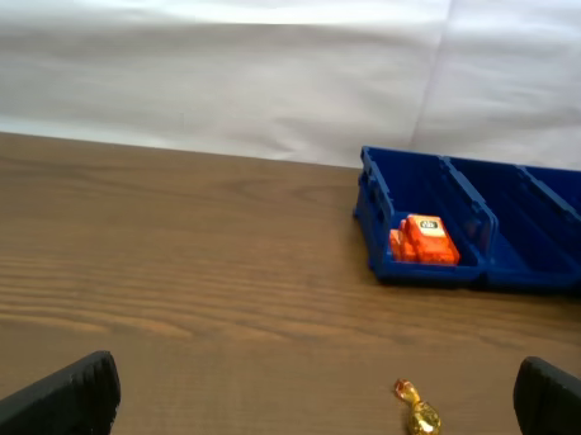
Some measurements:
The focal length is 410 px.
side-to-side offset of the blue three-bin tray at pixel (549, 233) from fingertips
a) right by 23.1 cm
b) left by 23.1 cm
a)
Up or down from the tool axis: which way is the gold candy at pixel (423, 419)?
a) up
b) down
b)
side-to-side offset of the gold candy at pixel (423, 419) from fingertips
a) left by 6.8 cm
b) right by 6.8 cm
b)
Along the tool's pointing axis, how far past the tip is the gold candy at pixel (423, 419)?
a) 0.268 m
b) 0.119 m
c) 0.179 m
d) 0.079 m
b)
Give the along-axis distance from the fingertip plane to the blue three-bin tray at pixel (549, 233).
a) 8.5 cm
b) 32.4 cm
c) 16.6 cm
b)
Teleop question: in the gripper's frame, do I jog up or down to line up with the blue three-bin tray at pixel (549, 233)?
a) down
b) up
a)
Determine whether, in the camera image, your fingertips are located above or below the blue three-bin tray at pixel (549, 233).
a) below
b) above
a)
